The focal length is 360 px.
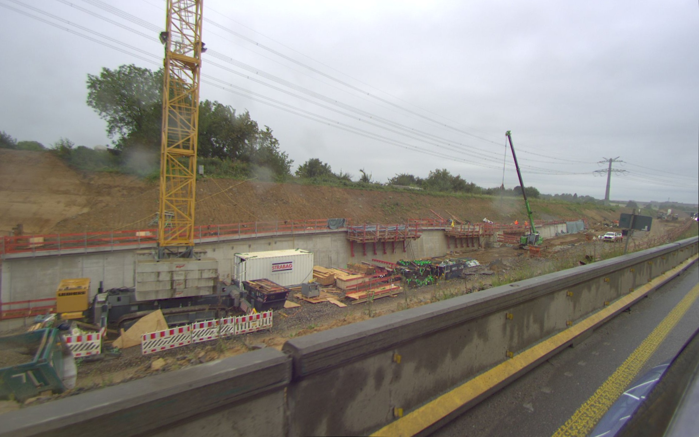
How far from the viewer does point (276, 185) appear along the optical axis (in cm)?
4818

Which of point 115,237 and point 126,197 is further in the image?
point 126,197

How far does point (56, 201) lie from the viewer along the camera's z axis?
135 ft

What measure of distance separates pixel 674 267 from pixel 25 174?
193 feet

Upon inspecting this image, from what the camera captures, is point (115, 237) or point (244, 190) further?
point (244, 190)

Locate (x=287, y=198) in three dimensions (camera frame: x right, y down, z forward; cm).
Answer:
(-737, -198, 4676)

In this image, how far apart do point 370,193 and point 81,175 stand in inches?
1552

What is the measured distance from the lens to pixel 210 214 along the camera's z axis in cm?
3797

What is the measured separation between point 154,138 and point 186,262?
149 ft

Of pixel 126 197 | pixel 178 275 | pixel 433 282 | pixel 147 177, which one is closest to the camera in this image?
pixel 178 275

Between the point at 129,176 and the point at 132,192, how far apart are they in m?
3.07

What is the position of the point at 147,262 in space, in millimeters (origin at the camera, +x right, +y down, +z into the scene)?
(-10154, 2364, 18631)

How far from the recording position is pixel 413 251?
5009cm

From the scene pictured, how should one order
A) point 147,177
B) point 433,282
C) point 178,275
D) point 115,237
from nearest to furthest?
point 178,275
point 115,237
point 433,282
point 147,177

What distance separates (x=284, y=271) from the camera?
1138 inches

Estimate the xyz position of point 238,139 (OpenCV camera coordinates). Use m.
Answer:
(-17.08, -11.56, 57.86)

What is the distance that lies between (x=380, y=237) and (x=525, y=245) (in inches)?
1110

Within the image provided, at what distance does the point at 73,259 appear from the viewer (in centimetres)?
2669

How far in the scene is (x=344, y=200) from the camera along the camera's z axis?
5245 centimetres

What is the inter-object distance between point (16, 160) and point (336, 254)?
41.8 meters

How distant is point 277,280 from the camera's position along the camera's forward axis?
28566 mm

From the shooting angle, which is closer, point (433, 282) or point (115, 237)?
point (115, 237)

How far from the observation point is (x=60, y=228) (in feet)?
96.0
